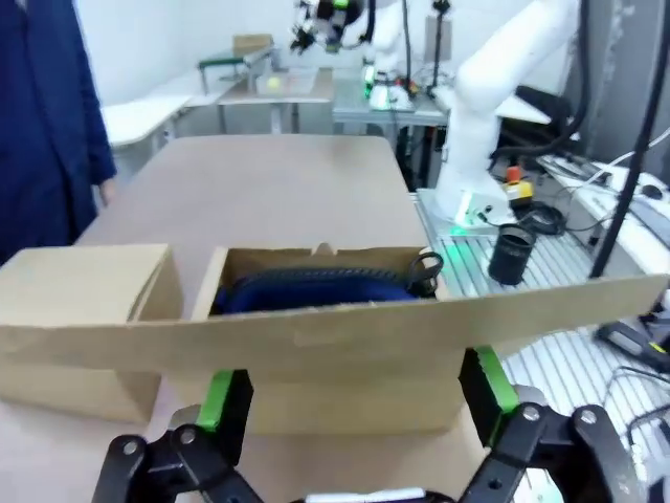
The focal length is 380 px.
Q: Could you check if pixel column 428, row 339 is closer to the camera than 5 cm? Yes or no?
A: no
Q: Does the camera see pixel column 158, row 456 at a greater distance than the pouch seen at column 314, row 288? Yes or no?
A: no
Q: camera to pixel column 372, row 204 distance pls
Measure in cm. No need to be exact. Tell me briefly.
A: Looking through the camera, pixel column 372, row 204 is about 65 cm away.
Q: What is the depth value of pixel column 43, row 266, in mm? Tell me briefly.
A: Relative to the camera, pixel column 43, row 266 sits at a depth of 352 mm.
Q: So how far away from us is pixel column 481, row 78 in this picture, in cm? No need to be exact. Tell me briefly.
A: In camera coordinates, pixel column 481, row 78 has a depth of 64 cm.
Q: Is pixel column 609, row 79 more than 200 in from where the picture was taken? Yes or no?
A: no
